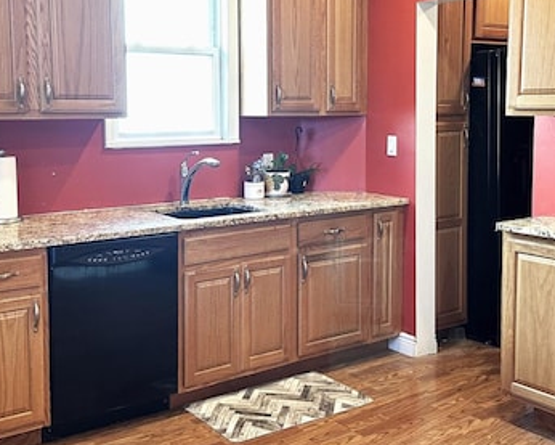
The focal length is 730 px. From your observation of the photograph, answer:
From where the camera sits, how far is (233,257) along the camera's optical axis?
3.62 m

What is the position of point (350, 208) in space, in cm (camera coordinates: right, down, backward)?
(40, -8, -404)

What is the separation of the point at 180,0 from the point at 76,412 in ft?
7.41

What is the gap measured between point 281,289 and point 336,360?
27.2 inches

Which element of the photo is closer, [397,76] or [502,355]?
[502,355]

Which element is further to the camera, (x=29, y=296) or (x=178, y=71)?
(x=178, y=71)

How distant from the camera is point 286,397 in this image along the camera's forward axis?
12.3 ft

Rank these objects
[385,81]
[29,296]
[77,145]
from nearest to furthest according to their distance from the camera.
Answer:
[29,296] → [77,145] → [385,81]

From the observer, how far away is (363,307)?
4.25 meters

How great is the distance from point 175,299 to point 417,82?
1.87 m

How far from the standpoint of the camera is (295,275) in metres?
3.90

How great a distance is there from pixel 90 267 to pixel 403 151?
2.03 metres

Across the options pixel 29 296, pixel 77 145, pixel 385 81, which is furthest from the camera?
pixel 385 81

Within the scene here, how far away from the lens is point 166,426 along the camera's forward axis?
11.2ft

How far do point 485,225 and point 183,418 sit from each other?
2.20m

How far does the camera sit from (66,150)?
3.66 meters

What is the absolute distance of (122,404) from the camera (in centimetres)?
336

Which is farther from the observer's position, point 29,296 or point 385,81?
point 385,81

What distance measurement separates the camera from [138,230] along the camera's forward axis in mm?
3256

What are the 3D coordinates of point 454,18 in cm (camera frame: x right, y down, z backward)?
(106, -122, -440)

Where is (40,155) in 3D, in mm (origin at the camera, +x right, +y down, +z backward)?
(-1177, -335, -3571)

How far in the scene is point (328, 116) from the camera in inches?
173

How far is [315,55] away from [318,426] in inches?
80.2
